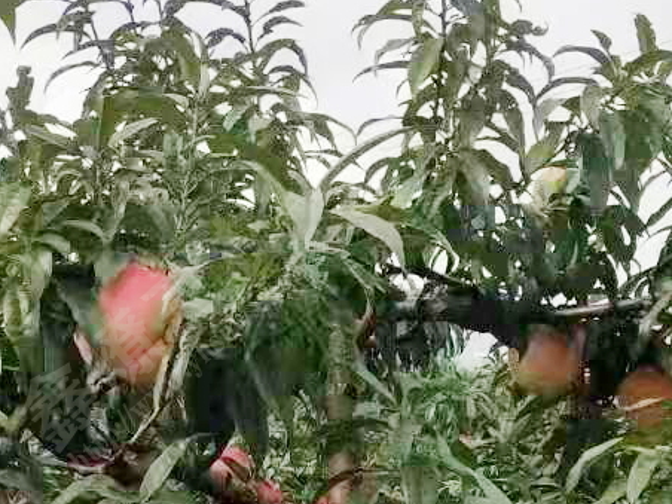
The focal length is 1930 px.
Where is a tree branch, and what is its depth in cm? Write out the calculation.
Pixel: (498, 312)
Opposite edges: (385, 312), (644, 309)
Apparent size = sqrt((644 - 385)^2 + (312 - 309)^2) = 259 px
Real size: about 24.0 cm
Distance = focal length * real size / apparent size = 1930 * 24.0 / 259 = 178.8 cm
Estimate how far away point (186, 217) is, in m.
1.485
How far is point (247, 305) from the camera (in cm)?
140.0
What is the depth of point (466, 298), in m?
1.781
